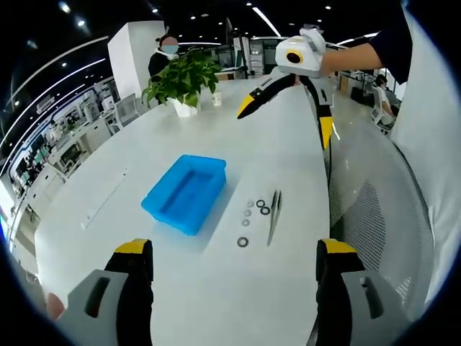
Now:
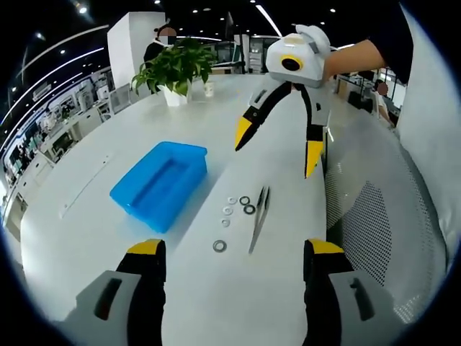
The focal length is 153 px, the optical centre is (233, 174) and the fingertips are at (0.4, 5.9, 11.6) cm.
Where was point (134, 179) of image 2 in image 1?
[161, 190]
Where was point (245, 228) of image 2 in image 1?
[263, 227]
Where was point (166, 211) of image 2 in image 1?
[195, 216]
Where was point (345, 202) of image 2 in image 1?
[346, 202]
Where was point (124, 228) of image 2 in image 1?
[155, 234]
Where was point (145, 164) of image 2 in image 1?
[170, 176]
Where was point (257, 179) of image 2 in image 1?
[270, 183]
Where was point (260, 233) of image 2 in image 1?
[275, 230]
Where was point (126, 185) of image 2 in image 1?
[156, 196]
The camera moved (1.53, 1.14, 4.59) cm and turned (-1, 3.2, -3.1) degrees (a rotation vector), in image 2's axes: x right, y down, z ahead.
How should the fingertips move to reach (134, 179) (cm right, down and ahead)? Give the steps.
Match in image 1: (161, 190)
Lens distortion: too large to triangulate
Estimated depth ≈ 24.8 cm
Right of the camera ≈ -19.0 cm
Down from the camera ≈ 1.1 cm
From the fingertips = (right, down, depth) − fingertips = (-19.0, 1.1, 24.8) − (0.4, 5.9, 11.6) = (-19.4, -4.8, 13.2) cm
Between the fingers? no
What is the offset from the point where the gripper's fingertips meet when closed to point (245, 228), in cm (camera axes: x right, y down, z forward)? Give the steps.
Match in image 1: (263, 227)
Lens distortion: small
With the camera's turn undone = (263, 227) rotated by (1, -3.2, 3.1) degrees = (251, 225)
Shift in x = 251 − 245 = 6 px, too small to triangulate
Estimated depth ≈ 21.2 cm
Right of the camera ≈ 1.8 cm
Down from the camera ≈ 8.0 cm
From the fingertips = (right, down, depth) − fingertips = (1.8, 8.0, 21.2) − (0.4, 5.9, 11.6) = (1.4, 2.1, 9.6) cm
Between the fingers? no
